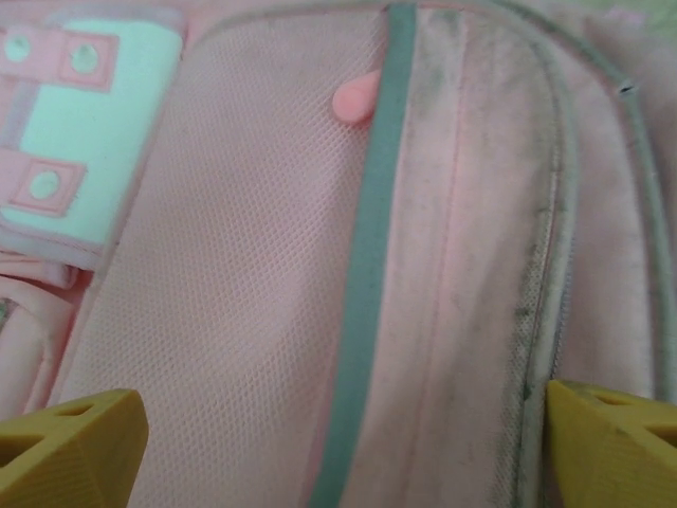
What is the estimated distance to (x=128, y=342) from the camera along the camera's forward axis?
12.8 cm

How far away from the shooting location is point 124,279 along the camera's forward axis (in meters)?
0.137

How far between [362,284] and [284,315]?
27mm

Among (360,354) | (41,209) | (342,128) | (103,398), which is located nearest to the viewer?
(103,398)

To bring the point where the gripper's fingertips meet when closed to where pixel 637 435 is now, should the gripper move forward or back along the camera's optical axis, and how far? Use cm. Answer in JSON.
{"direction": "back", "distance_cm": 2.8}

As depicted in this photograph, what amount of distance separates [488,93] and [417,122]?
0.024 m

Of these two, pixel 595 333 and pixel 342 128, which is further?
pixel 342 128

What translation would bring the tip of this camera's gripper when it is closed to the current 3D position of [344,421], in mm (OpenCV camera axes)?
(2, 8, 9)

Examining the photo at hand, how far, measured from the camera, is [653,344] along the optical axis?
100 mm

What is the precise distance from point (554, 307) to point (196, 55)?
0.505 ft

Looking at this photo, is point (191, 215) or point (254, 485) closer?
point (254, 485)

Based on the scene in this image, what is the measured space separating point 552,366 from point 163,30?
19.5 cm

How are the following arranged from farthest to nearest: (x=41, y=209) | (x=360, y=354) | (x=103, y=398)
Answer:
(x=41, y=209) > (x=360, y=354) > (x=103, y=398)

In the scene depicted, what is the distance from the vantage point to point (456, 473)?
97 mm

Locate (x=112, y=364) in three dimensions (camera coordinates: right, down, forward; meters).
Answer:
(-0.069, 0.035, 0.127)

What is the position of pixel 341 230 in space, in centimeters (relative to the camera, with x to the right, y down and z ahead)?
(0.2, -0.6, 12.6)

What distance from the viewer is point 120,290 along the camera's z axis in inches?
5.36

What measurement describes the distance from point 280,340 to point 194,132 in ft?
0.267

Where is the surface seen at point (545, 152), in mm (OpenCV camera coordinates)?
(57, -27, 111)

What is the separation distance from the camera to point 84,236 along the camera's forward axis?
159 mm

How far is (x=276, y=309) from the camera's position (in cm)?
12.2

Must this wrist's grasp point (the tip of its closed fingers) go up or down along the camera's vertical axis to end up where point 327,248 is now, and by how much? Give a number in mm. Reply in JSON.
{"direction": "up", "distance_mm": 35}

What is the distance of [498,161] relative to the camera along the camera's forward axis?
0.117m

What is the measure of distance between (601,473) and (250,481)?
8.4 cm

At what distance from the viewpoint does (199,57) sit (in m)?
0.160

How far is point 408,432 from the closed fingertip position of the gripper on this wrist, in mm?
24
